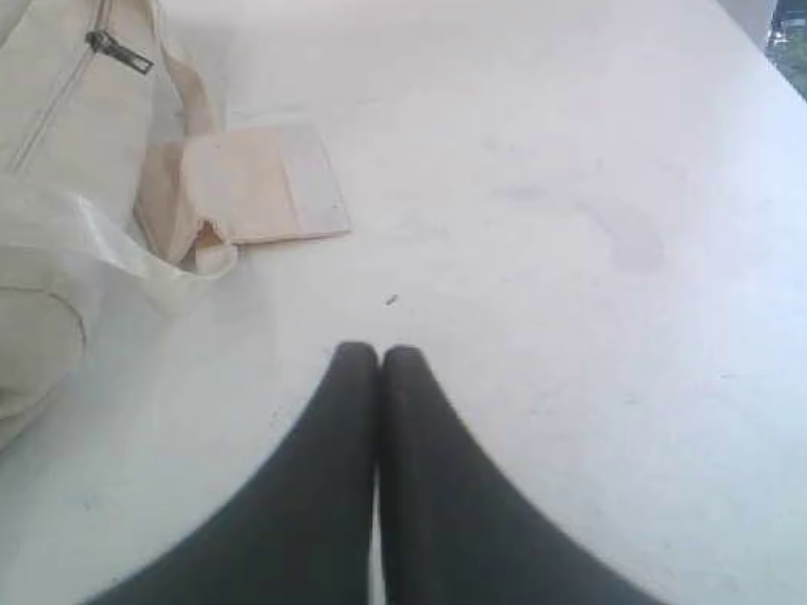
do i go right to grab the flat cream fabric pouch seen at <259, 183>?
A. Yes B. No

B

Along the approach direction, how far is the flat cream fabric pouch seen at <259, 183> past the fingertips?
A. 0.912 metres B. 0.172 metres C. 0.299 metres D. 0.523 metres

C

